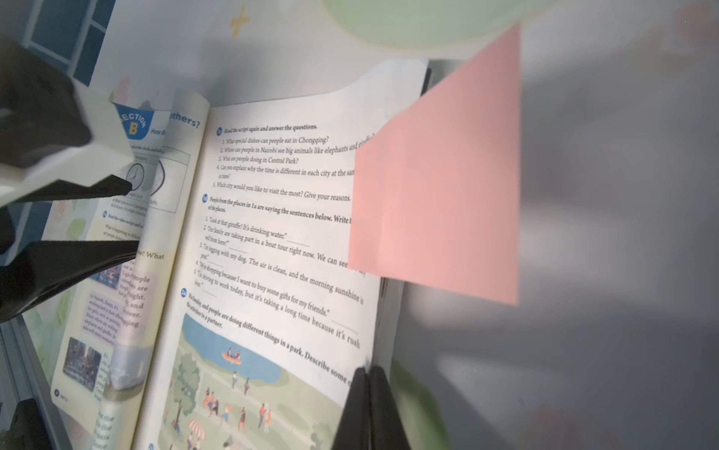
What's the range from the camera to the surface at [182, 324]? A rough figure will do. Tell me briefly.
The z-distance from the camera to the surface at [182, 324] is 17 centimetres.

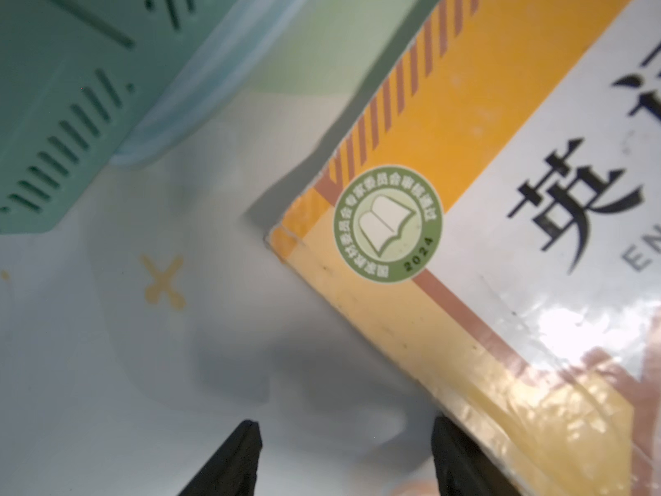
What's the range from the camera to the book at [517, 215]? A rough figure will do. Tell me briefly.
The z-distance from the camera to the book at [517, 215] is 7 centimetres.

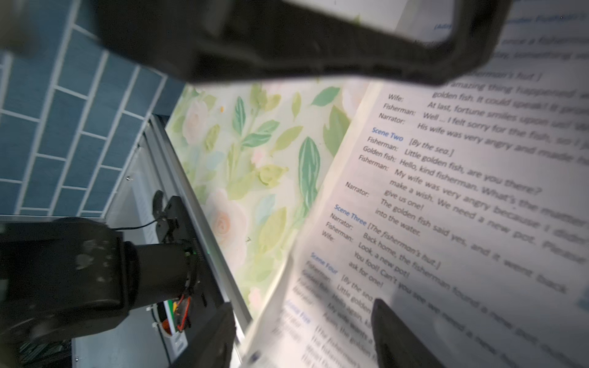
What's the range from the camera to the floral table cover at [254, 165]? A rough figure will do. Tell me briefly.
The z-distance from the camera to the floral table cover at [254, 165] is 22 centimetres.

